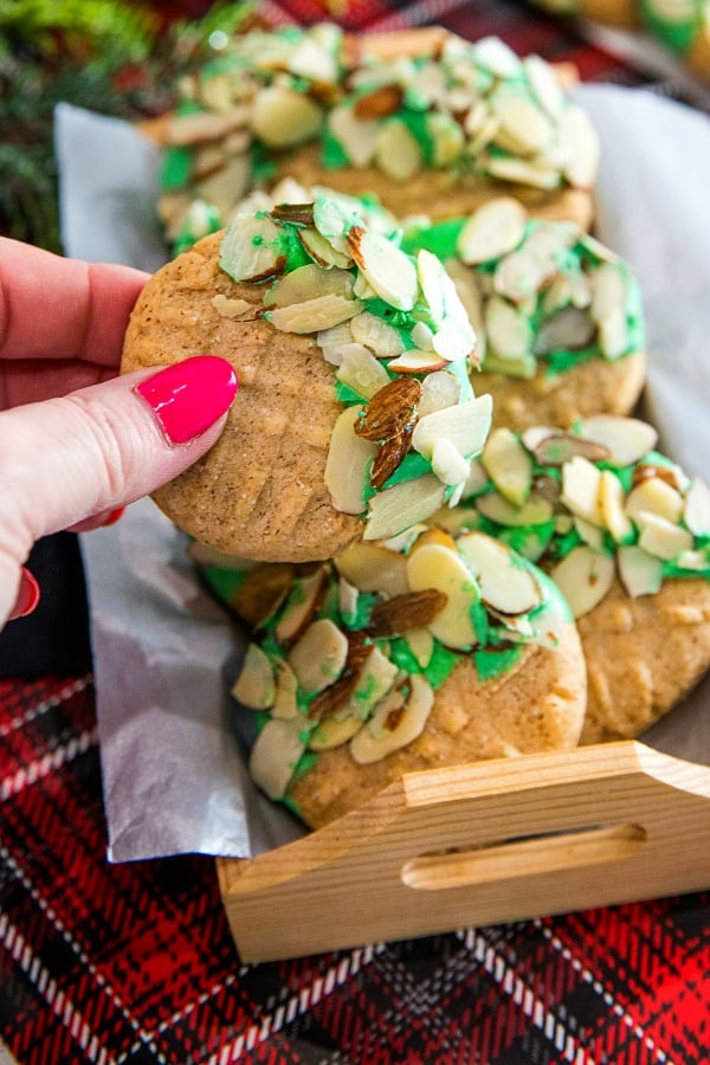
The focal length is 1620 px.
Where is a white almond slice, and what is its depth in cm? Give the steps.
Position in the image: (348, 463)
Opposite edges: (347, 512), (349, 407)
Size in pixels = sqrt((349 - 347)**2 + (512 - 407)**2) = 105 px
Actual size ~ 1.8 cm
Depth = focal length * actual size / size in pixels = 1620 * 1.8 / 105 = 27.8 cm
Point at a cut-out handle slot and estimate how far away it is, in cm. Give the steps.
Position in the image: (522, 857)
Opposite edges: (401, 876), (645, 836)
Size in pixels = sqrt((645 - 401)**2 + (876 - 836)**2) = 247 px
Actual size ~ 4.9 cm
Depth = focal length * actual size / size in pixels = 1620 * 4.9 / 247 = 32.1 cm
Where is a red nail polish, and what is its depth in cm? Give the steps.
Position in the image: (189, 395)
Opposite edges: (155, 415), (233, 370)
Size in pixels = sqrt((233 - 155)**2 + (415 - 370)**2) = 90 px
Actual size ~ 1.5 cm
Depth = focal length * actual size / size in pixels = 1620 * 1.5 / 90 = 27.0 cm
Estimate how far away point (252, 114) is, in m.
0.419
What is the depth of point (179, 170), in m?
0.427
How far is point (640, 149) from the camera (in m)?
0.434
